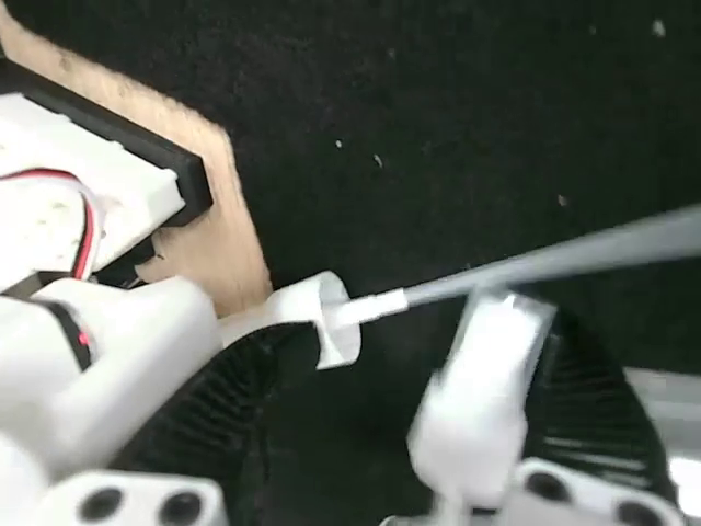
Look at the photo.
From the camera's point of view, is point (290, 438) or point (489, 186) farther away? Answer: Probably point (290, 438).
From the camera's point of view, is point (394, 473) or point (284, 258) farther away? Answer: Probably point (394, 473).
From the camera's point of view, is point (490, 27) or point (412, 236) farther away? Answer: Probably point (412, 236).
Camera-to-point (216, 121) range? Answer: Its depth is about 4.7 inches.
